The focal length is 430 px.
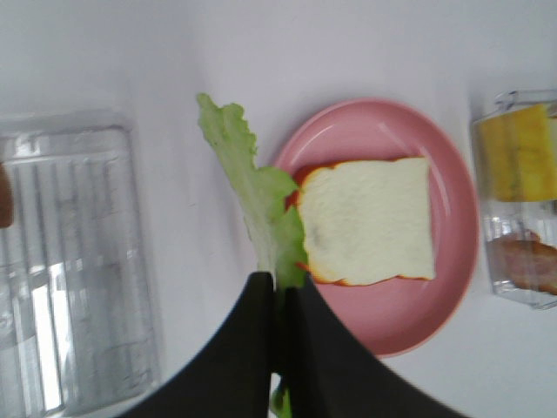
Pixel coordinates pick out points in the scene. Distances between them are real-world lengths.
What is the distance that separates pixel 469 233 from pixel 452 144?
3.29 inches

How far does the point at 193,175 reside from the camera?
330 mm

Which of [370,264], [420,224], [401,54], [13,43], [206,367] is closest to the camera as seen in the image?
[206,367]

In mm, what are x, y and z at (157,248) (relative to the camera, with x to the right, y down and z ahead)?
(-88, 43, 317)

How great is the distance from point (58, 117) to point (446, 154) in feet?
1.045

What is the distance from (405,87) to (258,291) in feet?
1.158

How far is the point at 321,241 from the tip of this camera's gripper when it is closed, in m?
0.219

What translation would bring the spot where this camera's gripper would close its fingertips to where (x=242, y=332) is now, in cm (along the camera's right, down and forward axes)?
(-0.7, -0.3, -3.5)

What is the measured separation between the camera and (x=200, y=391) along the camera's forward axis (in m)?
0.066

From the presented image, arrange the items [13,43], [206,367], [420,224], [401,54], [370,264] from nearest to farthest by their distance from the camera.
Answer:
[206,367] < [13,43] < [370,264] < [420,224] < [401,54]

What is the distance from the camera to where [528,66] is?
0.472 metres

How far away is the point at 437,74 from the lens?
1.392 feet

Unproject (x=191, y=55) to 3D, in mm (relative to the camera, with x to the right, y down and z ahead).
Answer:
(-66, -105, 336)

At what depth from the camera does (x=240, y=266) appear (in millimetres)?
339

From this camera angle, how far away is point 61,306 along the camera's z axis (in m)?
0.291

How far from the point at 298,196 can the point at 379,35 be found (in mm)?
180

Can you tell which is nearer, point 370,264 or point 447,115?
point 370,264

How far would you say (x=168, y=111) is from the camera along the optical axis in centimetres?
32.7

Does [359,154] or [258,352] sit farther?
[359,154]

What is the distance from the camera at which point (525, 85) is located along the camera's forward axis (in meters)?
0.468

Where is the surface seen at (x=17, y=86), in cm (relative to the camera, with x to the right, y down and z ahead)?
(-17.4, -6.9, 29.2)

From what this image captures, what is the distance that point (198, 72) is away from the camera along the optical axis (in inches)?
13.27

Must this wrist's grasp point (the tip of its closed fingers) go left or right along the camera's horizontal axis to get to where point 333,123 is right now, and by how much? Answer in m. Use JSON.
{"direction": "right", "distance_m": 0.048}

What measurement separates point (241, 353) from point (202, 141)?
27.1 cm

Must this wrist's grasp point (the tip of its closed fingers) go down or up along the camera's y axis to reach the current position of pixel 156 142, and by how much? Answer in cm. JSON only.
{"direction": "up", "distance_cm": 6.7}

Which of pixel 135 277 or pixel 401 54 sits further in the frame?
pixel 401 54

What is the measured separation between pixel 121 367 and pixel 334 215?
19.0 centimetres
